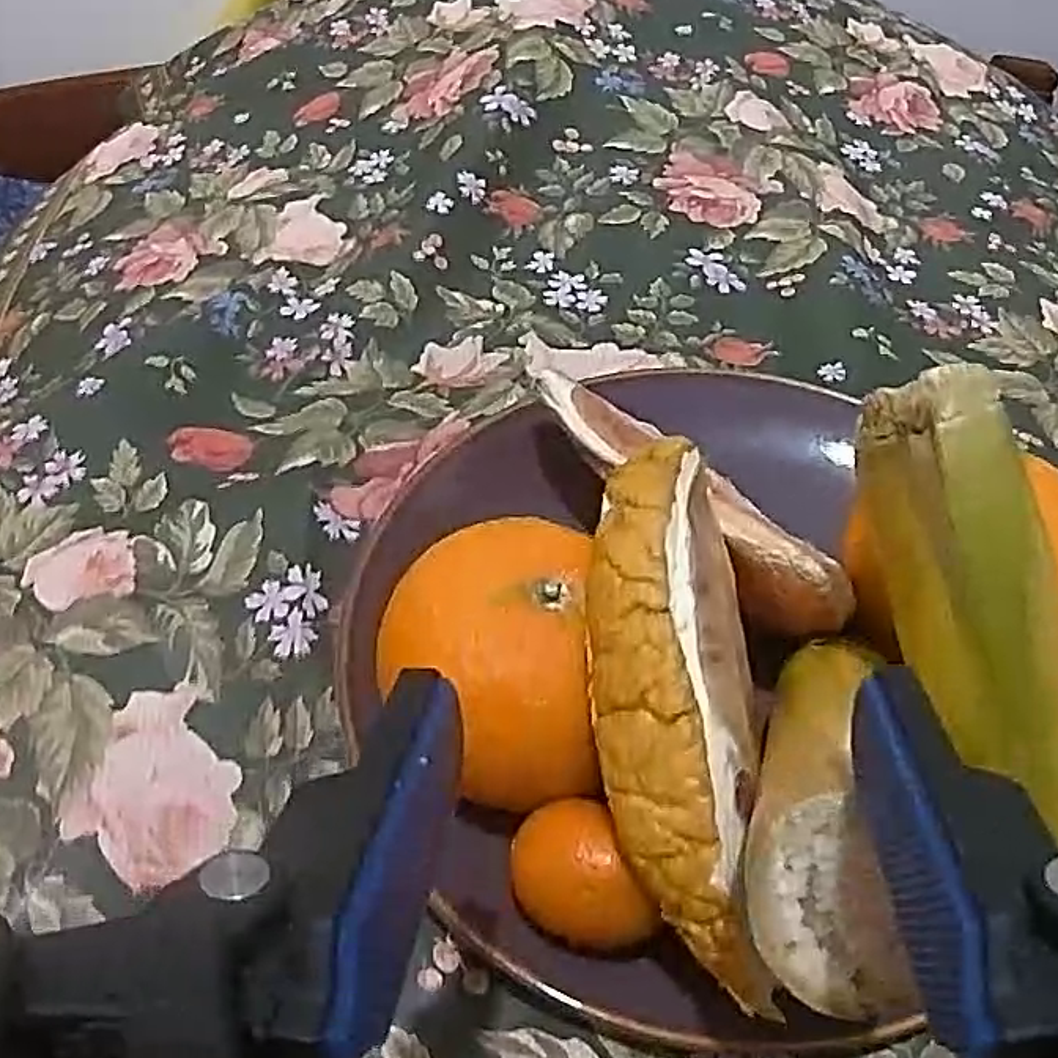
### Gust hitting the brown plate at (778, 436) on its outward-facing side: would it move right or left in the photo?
left

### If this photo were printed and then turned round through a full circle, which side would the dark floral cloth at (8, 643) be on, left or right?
left

